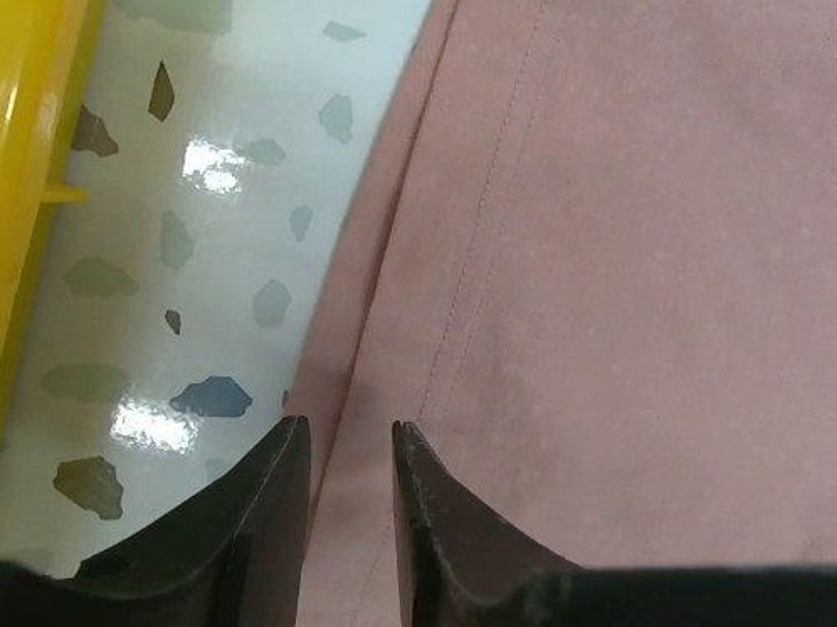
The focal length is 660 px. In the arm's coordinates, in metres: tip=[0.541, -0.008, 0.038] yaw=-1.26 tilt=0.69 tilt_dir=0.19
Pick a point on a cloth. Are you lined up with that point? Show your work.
Cloth: pixel (622, 266)
Spot straight below the gripper: (344, 403)
Gap right in the picture ~ 0.073 m
Gap up in the picture ~ 0.035 m
Picture right, in the arm's axes = (cos(yaw), sin(yaw)) = (cos(-1.26), sin(-1.26)) = (0.306, -0.952)
Picture up, in the arm's axes = (-sin(yaw), cos(yaw)) = (0.952, 0.306)
Move = gap right * picture right + gap up * picture up = 0.073 * (0.306, -0.952) + 0.035 * (0.952, 0.306) = (0.056, -0.059) m
Target = tip + move = (0.541, -0.008) + (0.056, -0.059) = (0.597, -0.067) m
Distance to move = sqrt(0.056**2 + (-0.059)**2) = 0.081 m
Lined up (within 0.02 m)? 0.081 >= 0.02, so no
